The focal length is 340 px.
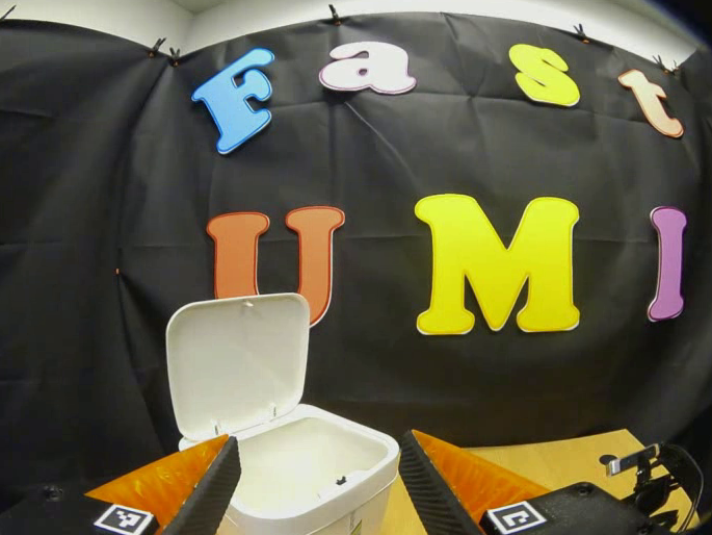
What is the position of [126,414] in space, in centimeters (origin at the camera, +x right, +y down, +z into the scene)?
(-60.5, 42.6, 64.2)

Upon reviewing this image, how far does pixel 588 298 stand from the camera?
55.9 centimetres

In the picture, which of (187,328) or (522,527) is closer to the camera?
(522,527)

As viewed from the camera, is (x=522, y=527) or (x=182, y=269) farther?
(x=182, y=269)

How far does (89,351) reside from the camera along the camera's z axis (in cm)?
59.9

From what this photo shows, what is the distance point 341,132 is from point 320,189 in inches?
6.27

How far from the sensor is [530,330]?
58.6 centimetres

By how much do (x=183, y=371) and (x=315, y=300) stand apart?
0.386 meters

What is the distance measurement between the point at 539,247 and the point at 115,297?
3.229ft

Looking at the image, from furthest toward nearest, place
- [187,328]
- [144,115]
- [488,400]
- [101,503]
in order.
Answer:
[144,115] > [488,400] > [187,328] > [101,503]

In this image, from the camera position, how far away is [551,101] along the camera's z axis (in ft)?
1.967

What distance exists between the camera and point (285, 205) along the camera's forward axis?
694mm

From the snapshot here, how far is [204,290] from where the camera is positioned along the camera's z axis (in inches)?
27.86

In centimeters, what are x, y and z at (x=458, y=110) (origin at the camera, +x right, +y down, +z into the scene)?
(22.9, -39.3, 63.4)

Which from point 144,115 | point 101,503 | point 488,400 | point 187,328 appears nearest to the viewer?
point 101,503

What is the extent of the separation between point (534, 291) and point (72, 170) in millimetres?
1106

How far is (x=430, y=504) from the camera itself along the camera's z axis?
8.6 centimetres

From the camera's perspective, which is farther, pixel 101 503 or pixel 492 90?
pixel 492 90

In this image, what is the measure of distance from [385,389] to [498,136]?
2.129ft

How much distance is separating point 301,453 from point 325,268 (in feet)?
1.299

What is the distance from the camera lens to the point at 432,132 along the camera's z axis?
2.109 feet

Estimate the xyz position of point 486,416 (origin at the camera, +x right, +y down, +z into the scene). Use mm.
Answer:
(291, 353, 610)

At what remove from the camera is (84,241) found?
61.7 cm
